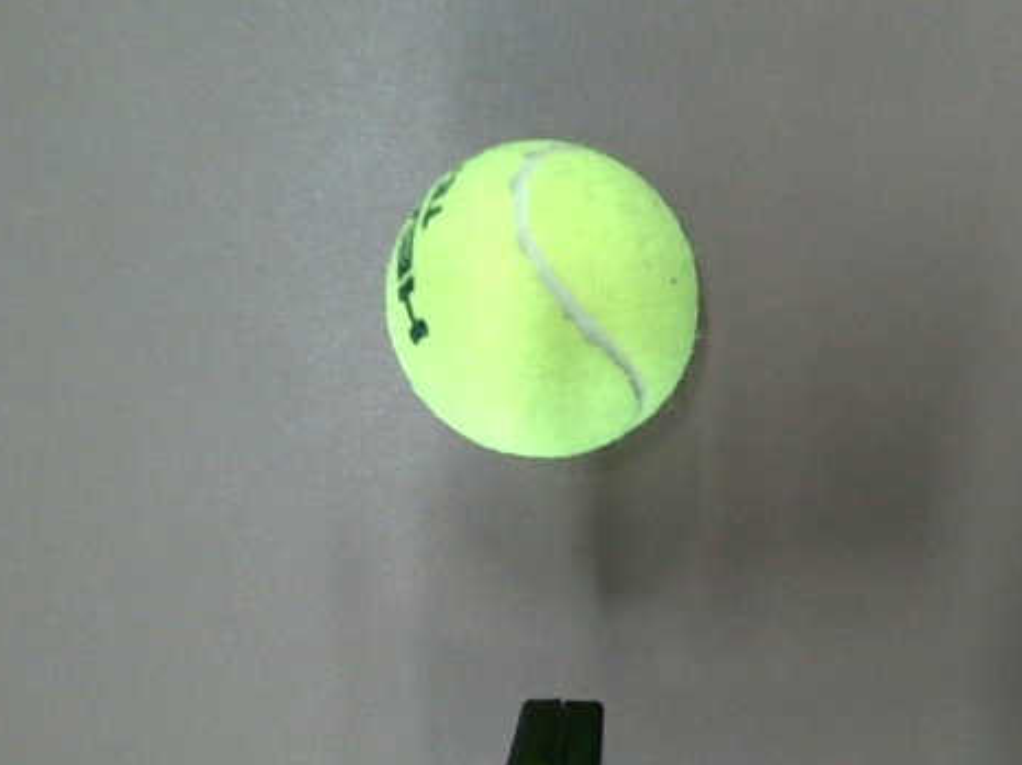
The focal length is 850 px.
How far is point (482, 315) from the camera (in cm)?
15.7
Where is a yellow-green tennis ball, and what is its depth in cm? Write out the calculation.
Location: (541, 275)
Opposite edges: (542, 141), (542, 456)
Size in pixels = 456 − 141 = 315 px
Physical size ≈ 6.2 cm
Distance from the camera = focal length × physical size ÷ size in pixels = 850 × 6.2 ÷ 315 = 16.7 cm
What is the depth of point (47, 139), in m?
0.201
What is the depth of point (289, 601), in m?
0.218
